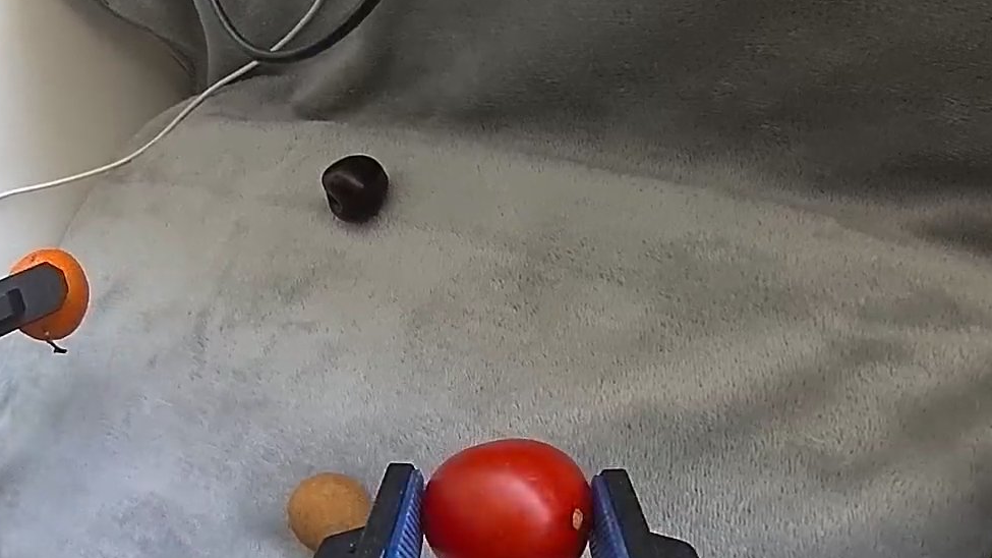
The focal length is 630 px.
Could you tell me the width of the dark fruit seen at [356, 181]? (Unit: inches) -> 0.9 inches
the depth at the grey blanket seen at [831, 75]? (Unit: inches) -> 6.4 inches
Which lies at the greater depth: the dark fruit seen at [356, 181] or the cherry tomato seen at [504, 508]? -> the dark fruit
